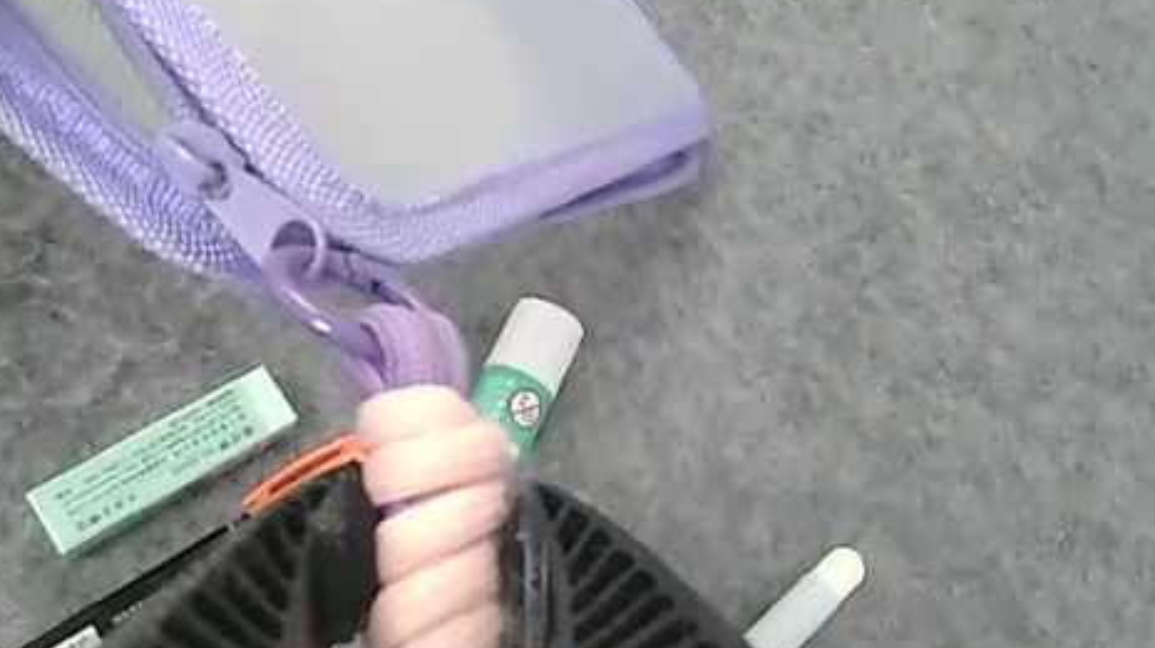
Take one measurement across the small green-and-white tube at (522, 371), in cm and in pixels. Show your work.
Physical size: about 2.1 cm
Opposite edges: (488, 355), (559, 389)
Size in pixels = sqrt((559 - 488)^2 + (389 - 355)^2) = 79 px
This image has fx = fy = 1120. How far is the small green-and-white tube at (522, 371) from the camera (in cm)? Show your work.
Depth = focal length * physical size / size in pixels = 1120 * 2.1 / 79 = 29.8 cm
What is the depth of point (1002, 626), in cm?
33.3
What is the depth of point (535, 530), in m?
0.119
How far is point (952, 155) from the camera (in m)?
0.376
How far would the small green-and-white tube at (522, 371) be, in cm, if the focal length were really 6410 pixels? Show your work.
Depth = focal length * physical size / size in pixels = 6410 * 2.1 / 79 = 170.4 cm
